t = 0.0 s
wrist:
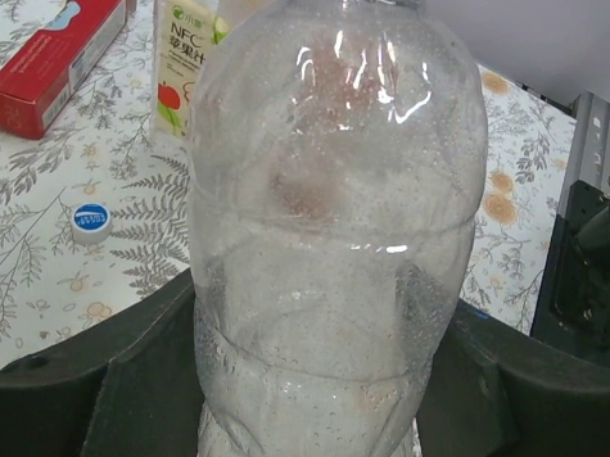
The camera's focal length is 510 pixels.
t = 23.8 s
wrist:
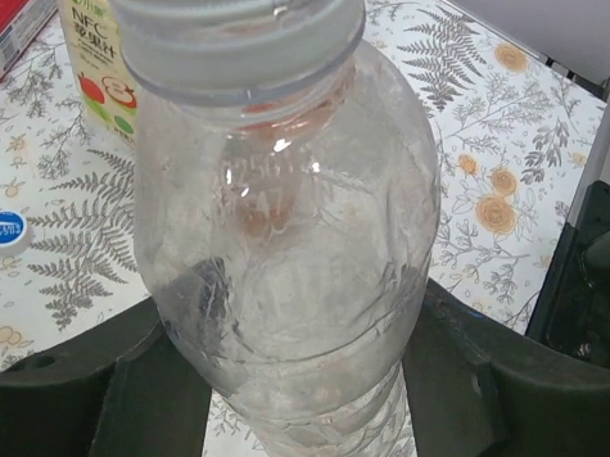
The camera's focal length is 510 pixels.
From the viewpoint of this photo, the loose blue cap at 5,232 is 0.350 meters away.
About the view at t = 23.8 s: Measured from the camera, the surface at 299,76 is 0.061 meters away.
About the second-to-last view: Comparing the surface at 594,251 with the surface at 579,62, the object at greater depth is the surface at 579,62.
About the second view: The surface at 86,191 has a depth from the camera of 0.391 meters.
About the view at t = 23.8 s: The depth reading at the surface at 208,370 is 0.089 meters.
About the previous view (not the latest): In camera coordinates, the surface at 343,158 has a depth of 0.075 meters.
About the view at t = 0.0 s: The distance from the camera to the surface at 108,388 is 0.072 meters.
